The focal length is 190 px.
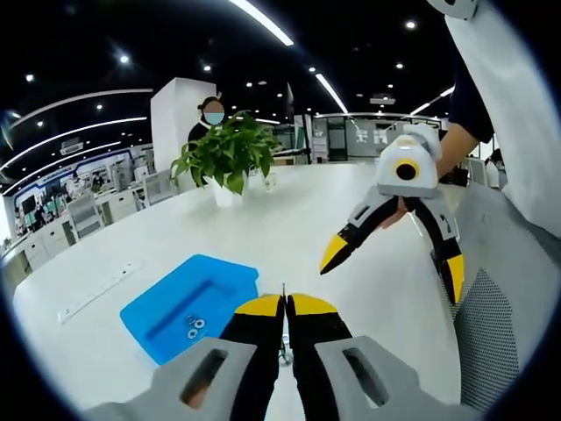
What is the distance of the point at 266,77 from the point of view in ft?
10.96

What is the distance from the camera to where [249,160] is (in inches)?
22.83

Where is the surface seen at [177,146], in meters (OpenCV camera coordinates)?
(-1.775, -1.065, 2.582)

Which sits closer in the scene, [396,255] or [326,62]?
[396,255]

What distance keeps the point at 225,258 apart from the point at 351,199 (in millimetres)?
468

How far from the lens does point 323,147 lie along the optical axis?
218.41 inches

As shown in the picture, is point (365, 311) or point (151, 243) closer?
point (365, 311)

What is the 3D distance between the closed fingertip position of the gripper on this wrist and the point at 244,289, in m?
0.11

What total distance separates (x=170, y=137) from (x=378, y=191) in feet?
11.17

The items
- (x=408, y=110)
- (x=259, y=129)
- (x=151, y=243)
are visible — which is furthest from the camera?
(x=408, y=110)

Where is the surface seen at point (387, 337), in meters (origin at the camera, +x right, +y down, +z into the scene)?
(0.116, 0.142, 0.148)

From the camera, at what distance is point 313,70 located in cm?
301.8

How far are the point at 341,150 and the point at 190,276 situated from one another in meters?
5.93

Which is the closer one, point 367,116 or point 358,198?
point 358,198

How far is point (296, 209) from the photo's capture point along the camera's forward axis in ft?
1.91

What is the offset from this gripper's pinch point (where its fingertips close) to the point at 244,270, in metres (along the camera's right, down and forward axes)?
(-0.056, 0.019, 0.114)

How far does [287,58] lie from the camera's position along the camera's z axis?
8.648ft

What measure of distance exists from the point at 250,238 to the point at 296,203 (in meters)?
0.25

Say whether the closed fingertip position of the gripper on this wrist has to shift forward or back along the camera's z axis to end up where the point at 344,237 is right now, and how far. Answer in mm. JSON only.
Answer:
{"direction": "forward", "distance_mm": 92}

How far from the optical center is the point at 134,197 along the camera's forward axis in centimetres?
191.8

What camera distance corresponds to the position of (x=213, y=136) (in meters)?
0.56

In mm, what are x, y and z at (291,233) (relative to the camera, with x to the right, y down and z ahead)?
(17, 53, 427)

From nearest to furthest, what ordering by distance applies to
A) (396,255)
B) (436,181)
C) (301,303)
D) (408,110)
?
1. (301,303)
2. (436,181)
3. (396,255)
4. (408,110)

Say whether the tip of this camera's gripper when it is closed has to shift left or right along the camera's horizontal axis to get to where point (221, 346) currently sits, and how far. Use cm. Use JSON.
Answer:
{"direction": "left", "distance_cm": 2.6}

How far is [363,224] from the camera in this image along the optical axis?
20.5 cm

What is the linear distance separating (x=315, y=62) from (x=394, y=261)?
4020mm

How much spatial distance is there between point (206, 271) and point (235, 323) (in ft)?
0.73
